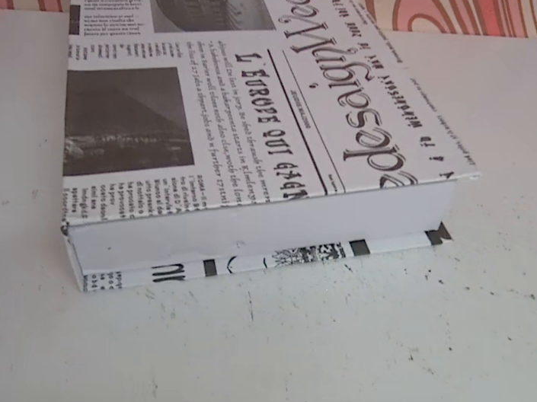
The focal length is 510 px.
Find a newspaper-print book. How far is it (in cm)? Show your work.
Location: (255, 129)
Opposite edges: (64, 117), (436, 108)
Size in the image = sqrt((436 - 64)^2 + (117 - 108)^2) = 372 px
True size: about 17.9 cm
Depth = focal length * true size / size in the image = 510 * 17.9 / 372 = 24.5 cm
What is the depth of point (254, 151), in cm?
22.6
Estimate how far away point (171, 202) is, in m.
0.201
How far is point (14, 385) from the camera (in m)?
0.190
